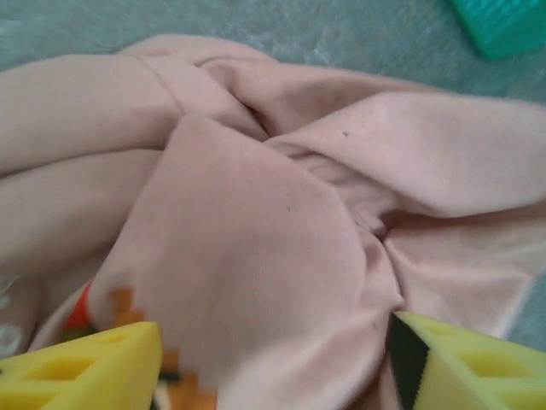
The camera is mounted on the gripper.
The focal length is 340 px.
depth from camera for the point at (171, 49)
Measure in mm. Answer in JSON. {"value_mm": 212}
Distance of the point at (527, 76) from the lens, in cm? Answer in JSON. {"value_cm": 40.4}
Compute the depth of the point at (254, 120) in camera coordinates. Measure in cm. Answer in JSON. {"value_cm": 21.2}
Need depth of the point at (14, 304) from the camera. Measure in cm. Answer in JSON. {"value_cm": 15.2}
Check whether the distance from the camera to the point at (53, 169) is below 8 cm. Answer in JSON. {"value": false}
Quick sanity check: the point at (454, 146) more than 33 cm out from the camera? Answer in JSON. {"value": false}
